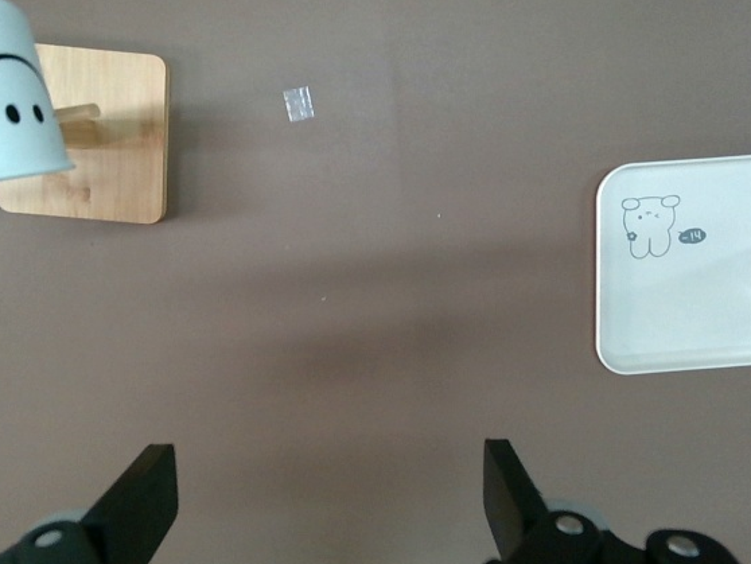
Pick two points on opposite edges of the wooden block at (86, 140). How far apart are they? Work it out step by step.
Real size ≈ 15.7 cm
Endpoints: (80, 216), (94, 50)
Apparent size = sqrt((94 - 80)^2 + (216 - 50)^2) = 167 px
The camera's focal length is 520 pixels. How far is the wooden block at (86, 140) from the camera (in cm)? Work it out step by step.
Depth = focal length * real size / apparent size = 520 * 15.7 / 167 = 48.9 cm
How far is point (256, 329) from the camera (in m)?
0.539
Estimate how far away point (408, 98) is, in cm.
50.3
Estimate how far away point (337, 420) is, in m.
0.558
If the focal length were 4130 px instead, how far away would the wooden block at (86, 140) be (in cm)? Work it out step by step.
Depth = focal length * real size / apparent size = 4130 * 15.7 / 167 = 388.3 cm
